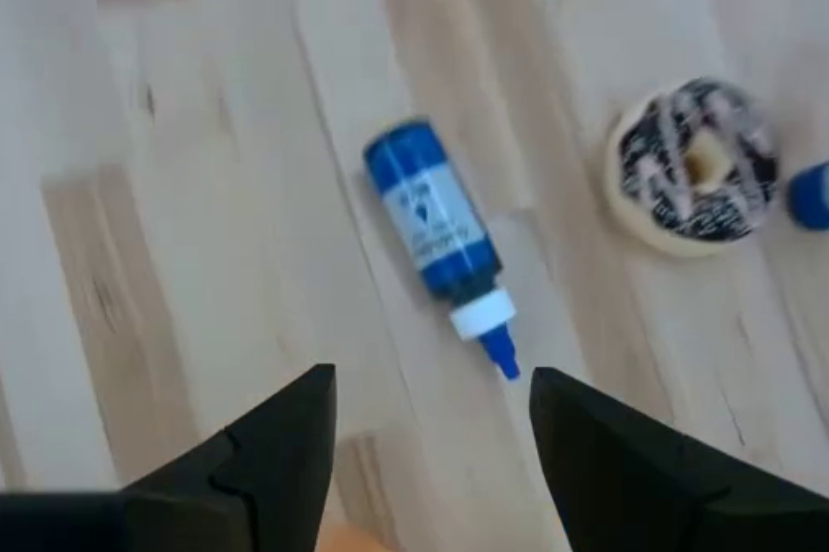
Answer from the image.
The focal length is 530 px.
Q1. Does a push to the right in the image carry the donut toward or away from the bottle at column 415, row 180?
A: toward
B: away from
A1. B

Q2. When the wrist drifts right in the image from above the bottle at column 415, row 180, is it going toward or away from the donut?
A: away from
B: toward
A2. B

